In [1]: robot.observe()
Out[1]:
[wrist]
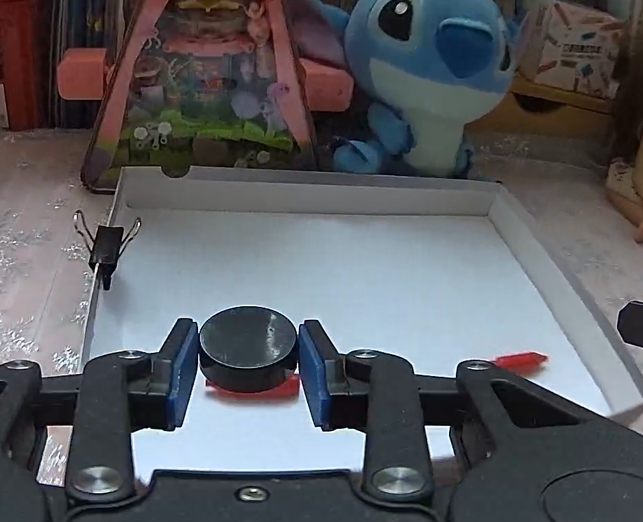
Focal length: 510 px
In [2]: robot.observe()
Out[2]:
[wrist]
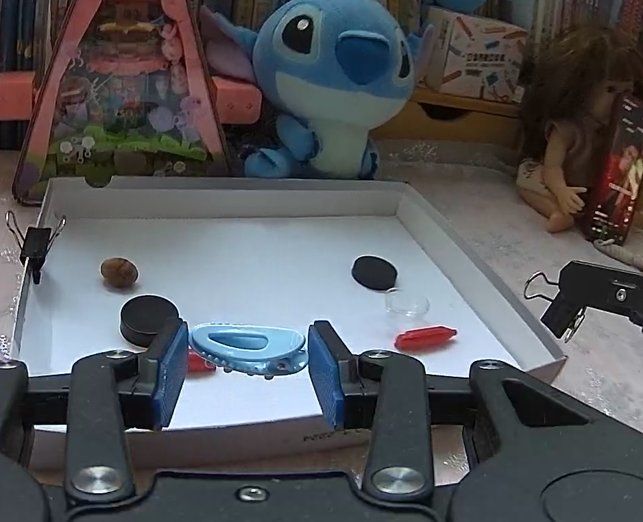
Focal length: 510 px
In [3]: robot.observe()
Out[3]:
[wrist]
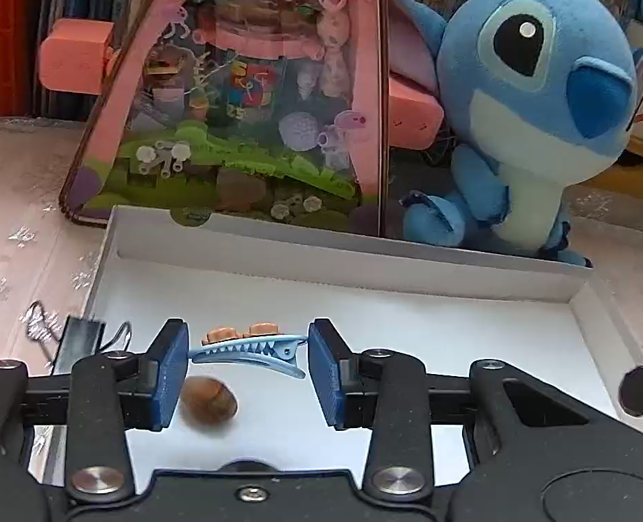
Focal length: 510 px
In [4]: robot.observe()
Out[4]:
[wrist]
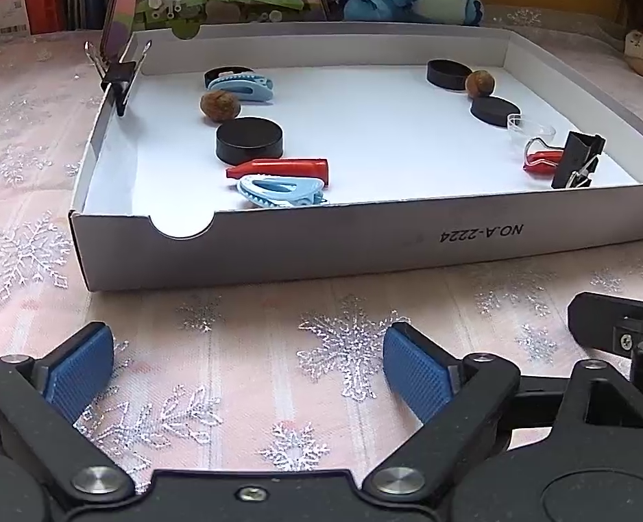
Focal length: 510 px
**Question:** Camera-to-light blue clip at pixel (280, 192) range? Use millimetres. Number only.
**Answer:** 209

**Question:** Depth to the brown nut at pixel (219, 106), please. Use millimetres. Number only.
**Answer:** 265

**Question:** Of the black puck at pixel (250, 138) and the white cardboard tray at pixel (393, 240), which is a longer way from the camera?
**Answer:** black puck

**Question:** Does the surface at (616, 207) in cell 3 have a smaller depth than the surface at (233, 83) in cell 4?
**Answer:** no

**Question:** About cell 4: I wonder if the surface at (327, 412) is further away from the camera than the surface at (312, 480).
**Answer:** yes

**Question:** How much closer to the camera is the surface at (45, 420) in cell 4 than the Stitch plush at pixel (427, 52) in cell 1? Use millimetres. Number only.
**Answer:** 271

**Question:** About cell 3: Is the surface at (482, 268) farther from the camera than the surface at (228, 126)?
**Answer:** yes

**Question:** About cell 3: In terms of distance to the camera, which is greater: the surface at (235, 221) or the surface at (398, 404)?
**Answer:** surface at (235, 221)

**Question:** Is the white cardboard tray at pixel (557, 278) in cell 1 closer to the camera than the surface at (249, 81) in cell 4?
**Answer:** no

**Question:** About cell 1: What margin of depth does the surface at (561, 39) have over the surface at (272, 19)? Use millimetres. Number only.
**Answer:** 165

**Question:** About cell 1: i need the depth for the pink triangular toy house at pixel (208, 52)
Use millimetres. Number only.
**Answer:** 326

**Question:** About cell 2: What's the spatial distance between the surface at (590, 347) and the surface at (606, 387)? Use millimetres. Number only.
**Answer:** 41

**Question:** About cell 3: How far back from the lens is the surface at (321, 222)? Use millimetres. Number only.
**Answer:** 284

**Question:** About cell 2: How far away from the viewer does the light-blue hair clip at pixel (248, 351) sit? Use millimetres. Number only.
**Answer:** 152

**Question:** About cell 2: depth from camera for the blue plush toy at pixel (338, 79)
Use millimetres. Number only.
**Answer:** 387

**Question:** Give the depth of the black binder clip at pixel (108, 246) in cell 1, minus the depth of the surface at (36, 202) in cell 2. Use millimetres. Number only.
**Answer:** -95

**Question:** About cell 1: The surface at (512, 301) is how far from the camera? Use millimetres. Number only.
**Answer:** 342

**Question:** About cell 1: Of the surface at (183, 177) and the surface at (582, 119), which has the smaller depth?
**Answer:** surface at (183, 177)

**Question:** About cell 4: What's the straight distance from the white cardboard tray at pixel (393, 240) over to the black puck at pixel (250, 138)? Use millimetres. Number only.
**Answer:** 98

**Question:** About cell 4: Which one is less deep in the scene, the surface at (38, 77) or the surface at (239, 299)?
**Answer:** surface at (239, 299)

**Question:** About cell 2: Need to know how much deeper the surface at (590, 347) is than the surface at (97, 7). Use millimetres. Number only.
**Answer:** 57

